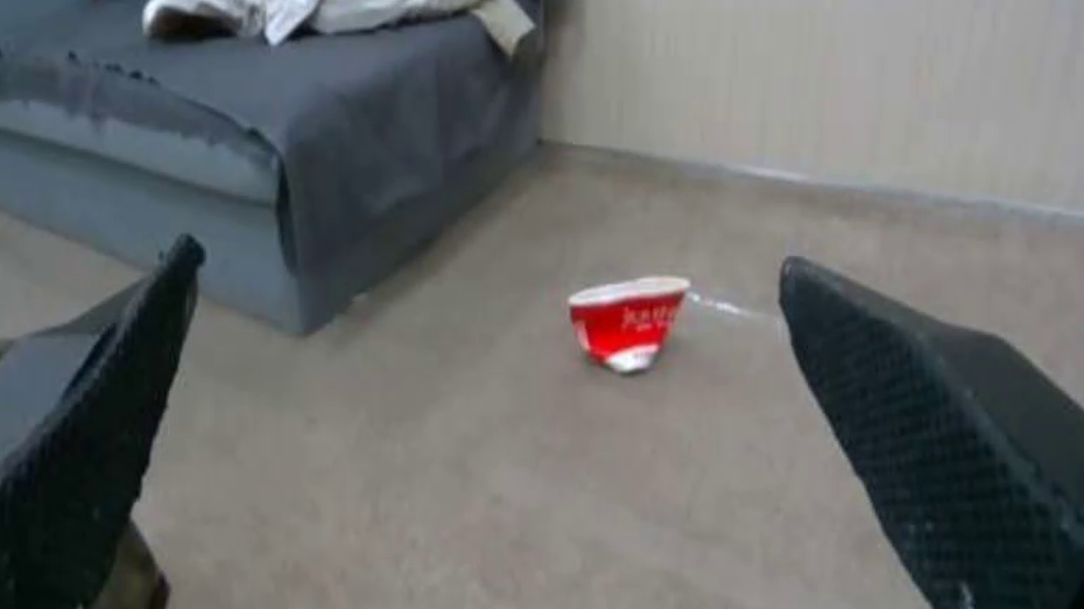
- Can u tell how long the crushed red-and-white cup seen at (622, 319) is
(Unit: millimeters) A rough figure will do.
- 130 mm
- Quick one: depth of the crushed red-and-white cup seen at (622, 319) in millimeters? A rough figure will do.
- 897 mm
